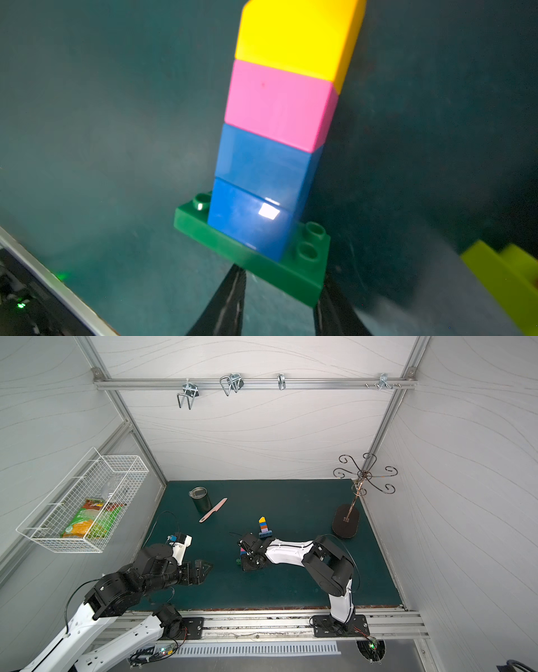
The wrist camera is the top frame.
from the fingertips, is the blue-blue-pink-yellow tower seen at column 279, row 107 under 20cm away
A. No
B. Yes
B

